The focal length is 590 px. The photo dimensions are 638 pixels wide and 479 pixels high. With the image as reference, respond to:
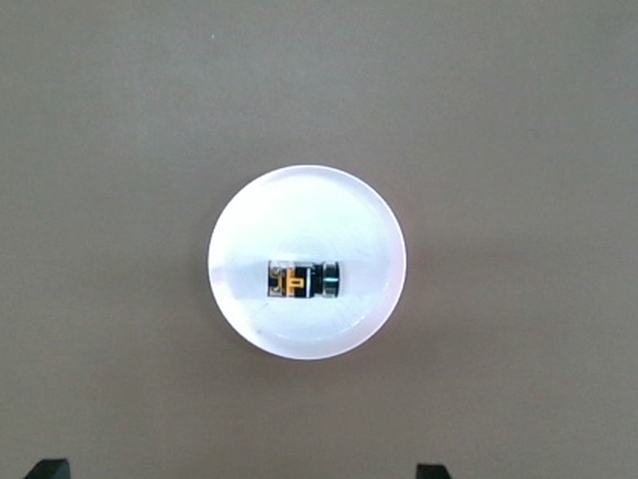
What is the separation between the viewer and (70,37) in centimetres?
52.8

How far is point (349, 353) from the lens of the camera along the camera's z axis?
0.584 m

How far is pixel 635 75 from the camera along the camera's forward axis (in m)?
0.557

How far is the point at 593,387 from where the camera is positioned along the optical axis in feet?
1.966

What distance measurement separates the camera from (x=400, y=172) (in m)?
0.560

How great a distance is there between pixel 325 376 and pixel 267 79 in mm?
293

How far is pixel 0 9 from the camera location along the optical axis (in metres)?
0.522

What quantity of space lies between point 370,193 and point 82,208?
0.273m

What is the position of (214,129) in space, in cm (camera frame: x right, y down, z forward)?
(-9.8, -10.2, 54.6)

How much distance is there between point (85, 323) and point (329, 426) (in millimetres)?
267

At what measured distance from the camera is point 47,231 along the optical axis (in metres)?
0.552

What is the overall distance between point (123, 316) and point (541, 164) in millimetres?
428

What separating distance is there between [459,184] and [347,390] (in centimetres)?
23.0

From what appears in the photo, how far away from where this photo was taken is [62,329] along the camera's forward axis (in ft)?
1.859

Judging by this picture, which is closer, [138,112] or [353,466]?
[138,112]

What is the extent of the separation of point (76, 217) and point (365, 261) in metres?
0.281

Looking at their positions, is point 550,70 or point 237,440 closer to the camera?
point 550,70

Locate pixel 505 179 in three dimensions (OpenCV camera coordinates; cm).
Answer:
(17.5, -5.6, 56.5)

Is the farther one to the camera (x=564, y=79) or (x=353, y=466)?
(x=353, y=466)

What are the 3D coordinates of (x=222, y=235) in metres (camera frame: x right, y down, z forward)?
(-0.092, -0.003, 0.550)

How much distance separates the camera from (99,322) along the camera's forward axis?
1.861 feet
